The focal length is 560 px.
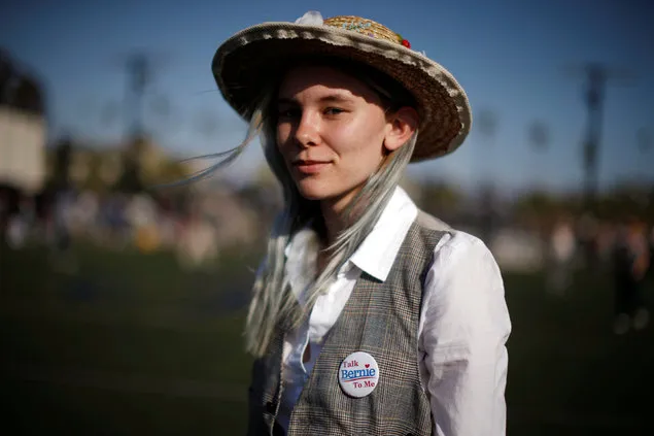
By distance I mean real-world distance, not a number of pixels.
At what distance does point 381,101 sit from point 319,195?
1.24ft

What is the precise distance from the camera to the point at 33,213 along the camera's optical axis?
1042 inches

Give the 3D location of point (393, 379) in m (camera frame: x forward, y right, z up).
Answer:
(1.57, 0.19, -0.45)

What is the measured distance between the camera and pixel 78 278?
1302 centimetres

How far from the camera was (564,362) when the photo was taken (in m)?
7.34

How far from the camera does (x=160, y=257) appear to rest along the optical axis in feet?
67.7

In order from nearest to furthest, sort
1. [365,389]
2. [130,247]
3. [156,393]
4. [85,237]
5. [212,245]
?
[365,389] < [156,393] < [212,245] < [130,247] < [85,237]

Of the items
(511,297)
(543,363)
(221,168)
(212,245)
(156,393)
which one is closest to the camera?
(221,168)

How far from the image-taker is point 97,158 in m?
59.1

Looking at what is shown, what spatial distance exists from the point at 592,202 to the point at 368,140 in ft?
87.6

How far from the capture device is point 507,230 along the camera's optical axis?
109ft

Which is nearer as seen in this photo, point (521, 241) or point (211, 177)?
point (211, 177)

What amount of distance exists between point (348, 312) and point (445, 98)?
80 cm

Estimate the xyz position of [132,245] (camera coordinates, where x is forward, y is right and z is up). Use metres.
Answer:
(24.75, -8.57, -1.22)

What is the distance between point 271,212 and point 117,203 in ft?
26.3

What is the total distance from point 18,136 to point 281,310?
133 feet

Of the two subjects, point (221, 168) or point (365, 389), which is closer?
point (365, 389)

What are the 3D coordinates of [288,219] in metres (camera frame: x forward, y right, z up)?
(2.28, -0.15, 0.00)

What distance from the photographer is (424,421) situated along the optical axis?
1.54 m

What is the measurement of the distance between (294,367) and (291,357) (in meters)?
0.04

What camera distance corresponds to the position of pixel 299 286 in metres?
2.04

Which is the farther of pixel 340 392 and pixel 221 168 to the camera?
pixel 221 168

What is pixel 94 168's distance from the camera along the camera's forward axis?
58768mm
